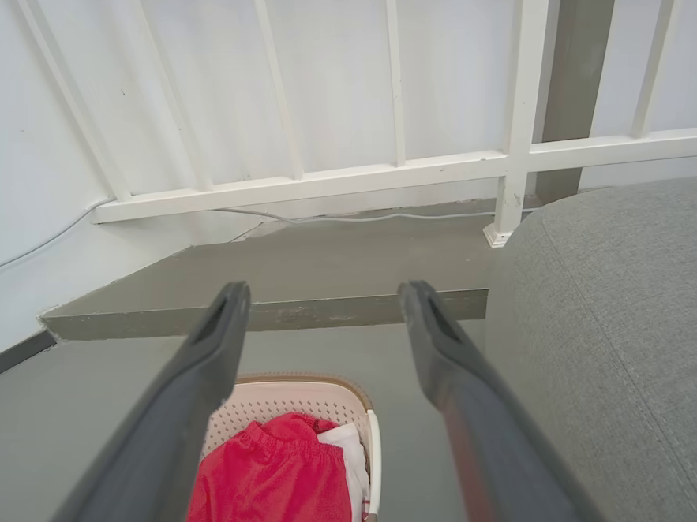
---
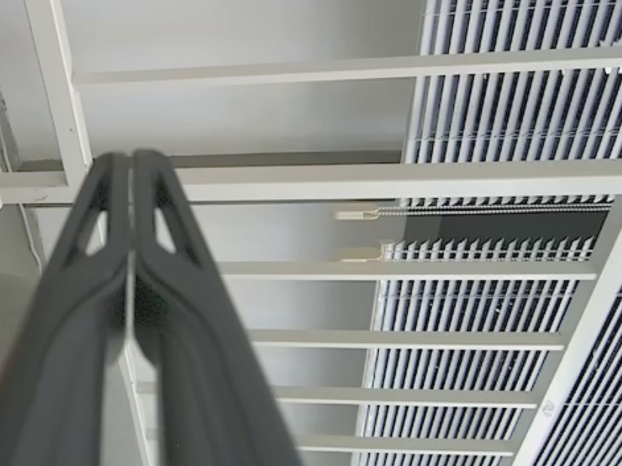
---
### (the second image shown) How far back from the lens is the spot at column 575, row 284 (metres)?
Estimated at 1.290 m.

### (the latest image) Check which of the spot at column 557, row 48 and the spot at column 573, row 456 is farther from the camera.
The spot at column 573, row 456 is farther.

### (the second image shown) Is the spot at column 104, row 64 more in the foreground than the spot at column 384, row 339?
Yep

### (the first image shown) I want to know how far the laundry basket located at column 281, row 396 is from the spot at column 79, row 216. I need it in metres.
0.613 m or so.

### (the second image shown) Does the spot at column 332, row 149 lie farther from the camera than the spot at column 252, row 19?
Yep

